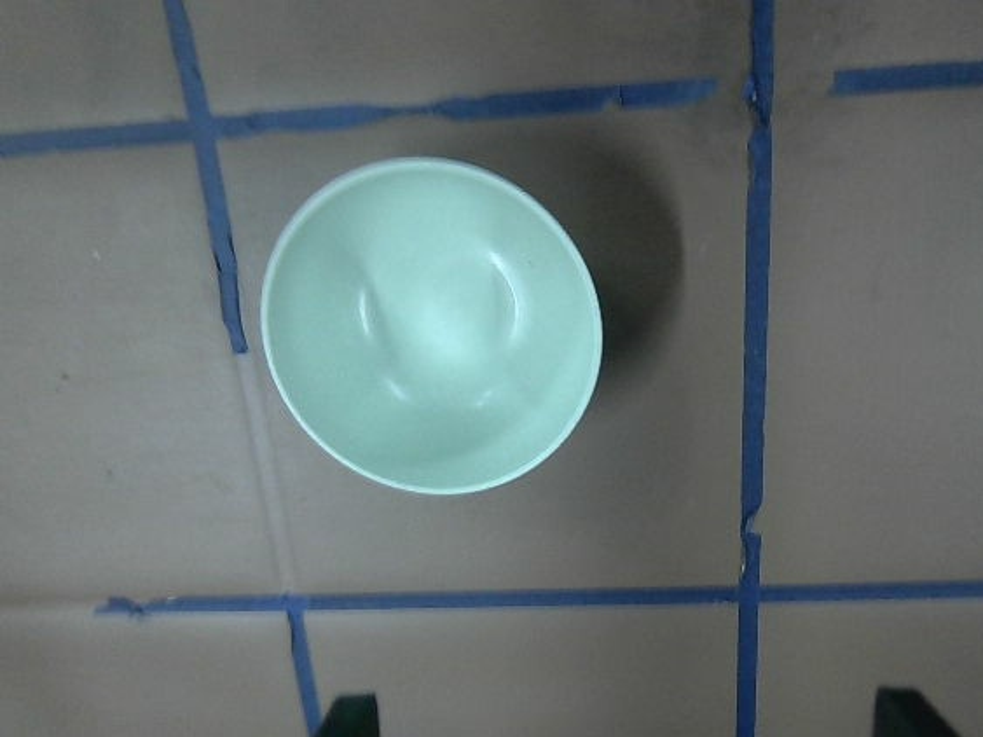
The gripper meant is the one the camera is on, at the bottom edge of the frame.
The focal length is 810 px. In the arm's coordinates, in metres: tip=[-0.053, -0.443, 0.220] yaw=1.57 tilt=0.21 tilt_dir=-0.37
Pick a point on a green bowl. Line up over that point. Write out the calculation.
Green bowl: pixel (432, 315)
Going straight down, the gripper lands at: (625, 405)
Error right in the picture: about -0.087 m
Error up in the picture: about 0.044 m
Picture right, in the arm's axes = (cos(yaw), sin(yaw)) = (cos(1.57), sin(1.57)) = (0.001, 1.000)
Picture up, in the arm's axes = (-sin(yaw), cos(yaw)) = (-1.000, 0.001)
Move = error right * picture right + error up * picture up = -0.087 * (0.001, 1.000) + 0.044 * (-1.000, 0.001) = (-0.044, -0.087) m
New position = tip + move = (-0.053, -0.443) + (-0.044, -0.087) = (-0.097, -0.530) m
Length of the move = sqrt((-0.044)^2 + (-0.087)^2) = 0.097 m
Lined up already (within 0.02 m)? 0.097 >= 0.02, so no
